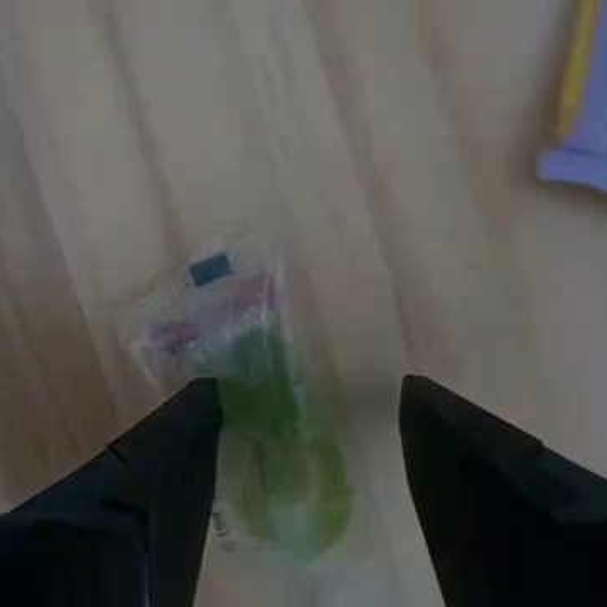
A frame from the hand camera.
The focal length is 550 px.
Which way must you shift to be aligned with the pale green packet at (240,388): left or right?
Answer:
left
